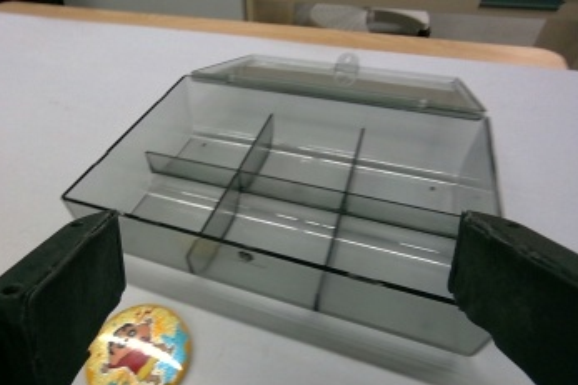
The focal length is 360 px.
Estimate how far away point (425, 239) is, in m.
0.187
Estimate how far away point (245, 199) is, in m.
0.209
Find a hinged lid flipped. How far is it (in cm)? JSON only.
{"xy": [345, 82], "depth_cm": 30.5}
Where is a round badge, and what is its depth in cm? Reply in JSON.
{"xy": [139, 349], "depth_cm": 15.4}
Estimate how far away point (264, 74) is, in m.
0.318
